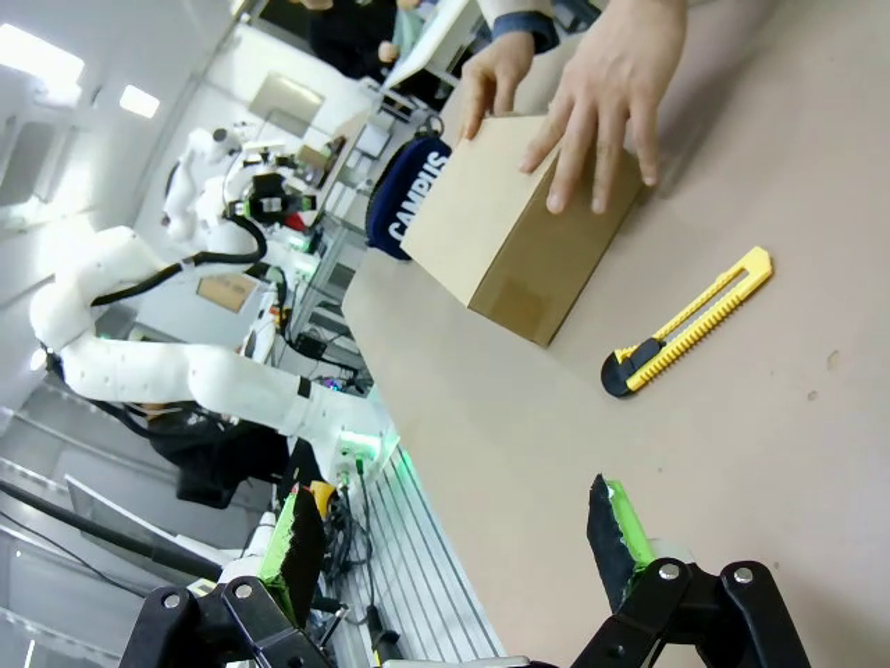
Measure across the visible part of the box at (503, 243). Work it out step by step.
Physical span ≈ 14.4 cm
Endpoints: (467, 307), (556, 152)
Span in the image = √((556 − 467)² + (307 − 152)²) = 179 px
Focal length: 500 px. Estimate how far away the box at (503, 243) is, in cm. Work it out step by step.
Distance = focal length × physical span / span in the image = 500 × 14.4 / 179 = 40.2 cm
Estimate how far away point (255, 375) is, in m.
0.827
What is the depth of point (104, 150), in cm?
323.6
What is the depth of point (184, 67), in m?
4.071
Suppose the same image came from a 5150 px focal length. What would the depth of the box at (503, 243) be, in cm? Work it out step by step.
Distance = focal length × physical span / span in the image = 5150 × 14.4 / 179 = 414.3 cm
